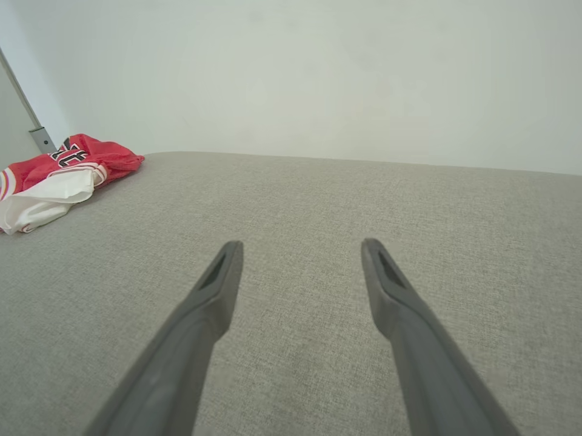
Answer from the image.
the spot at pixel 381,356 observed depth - 16.4 cm
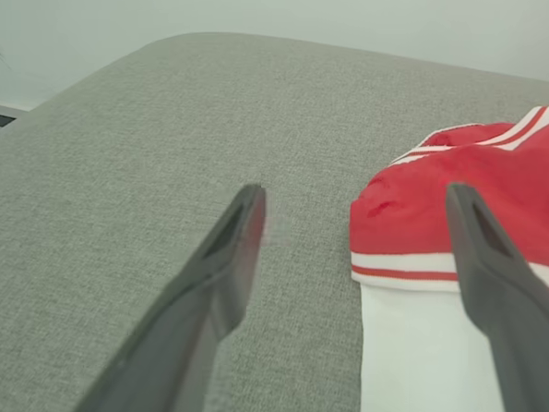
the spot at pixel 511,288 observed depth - 7.2 cm
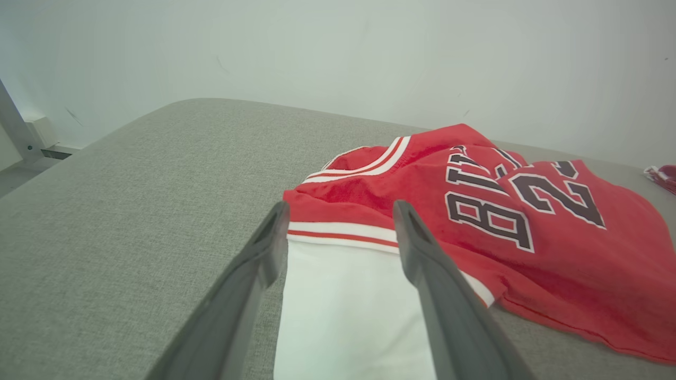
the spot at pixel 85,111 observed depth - 67.6 cm
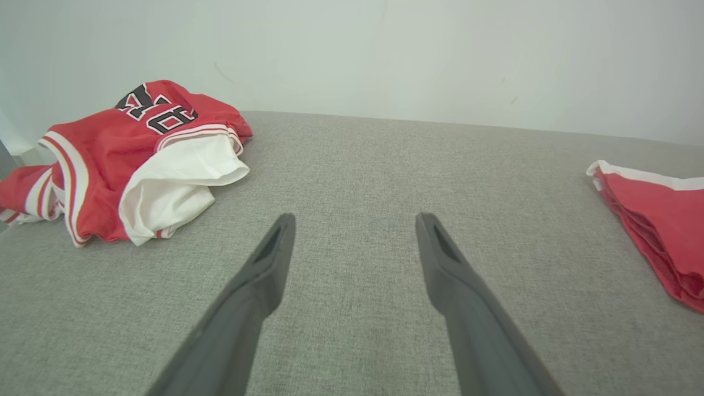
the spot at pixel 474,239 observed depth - 22.4 cm
